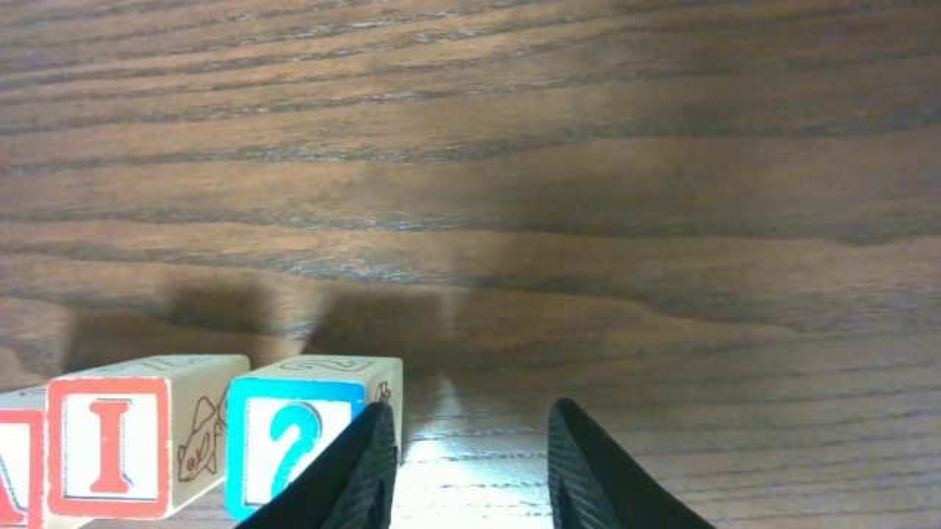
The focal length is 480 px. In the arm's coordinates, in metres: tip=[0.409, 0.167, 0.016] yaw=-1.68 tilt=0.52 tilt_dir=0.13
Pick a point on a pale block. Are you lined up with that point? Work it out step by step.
Pale block: pixel (24, 484)
Spot straight below the gripper: (479, 408)
Error right in the image ≈ -0.096 m
Error up in the image ≈ -0.014 m
Image right, in the arm's axes = (cos(yaw), sin(yaw)) = (cos(-1.68), sin(-1.68)) = (-0.109, -0.994)
Image up, in the arm's axes = (-sin(yaw), cos(yaw)) = (0.994, -0.109)
Move = error right × image right + error up × image up = -0.096 × (-0.109, -0.994) + (-0.014) × (0.994, -0.109) = (-0.003, 0.097) m
Target = tip + move = (0.409, 0.167) + (-0.003, 0.097) = (0.406, 0.264) m
Length of the move = √((-0.003)² + 0.097²) = 0.097 m
Lined up (within 0.02 m)? 0.097 ≥ 0.02, so no
